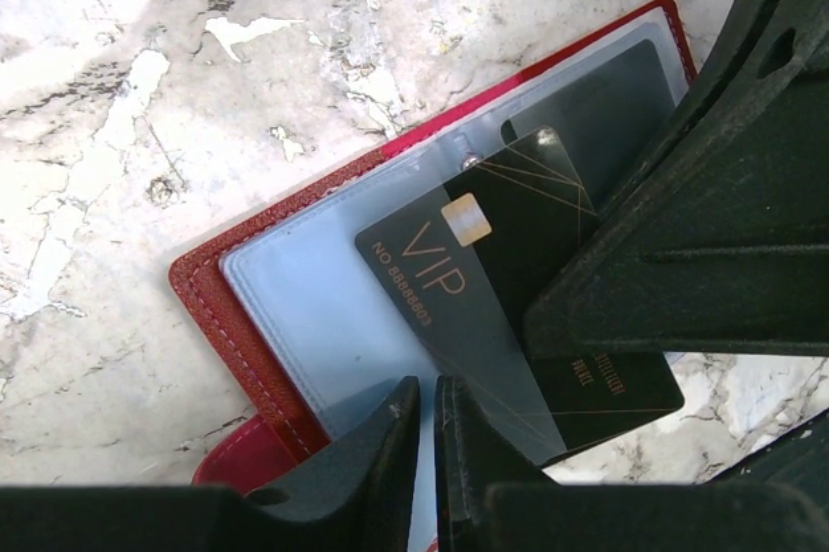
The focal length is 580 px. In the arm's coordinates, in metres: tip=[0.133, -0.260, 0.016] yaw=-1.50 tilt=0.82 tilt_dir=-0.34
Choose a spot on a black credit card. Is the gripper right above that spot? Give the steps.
Black credit card: pixel (468, 250)
Spot straight below the gripper: (415, 380)
Error right in the image ≈ 0.010 m
Error up in the image ≈ 0.035 m
Image right, in the arm's axes = (cos(yaw), sin(yaw)) = (cos(-1.50), sin(-1.50)) = (0.071, -0.997)
Image up, in the arm's axes = (-sin(yaw), cos(yaw)) = (0.997, 0.071)
Move = error right × image right + error up × image up = 0.010 × (0.071, -0.997) + 0.035 × (0.997, 0.071) = (0.036, -0.007) m
Goal = tip + move = (0.133, -0.260) + (0.036, -0.007) = (0.169, -0.267) m
Length of the move = √(0.036² + (-0.007)²) = 0.037 m
Lined up (within 0.02 m)? 0.037 ≥ 0.02, so no
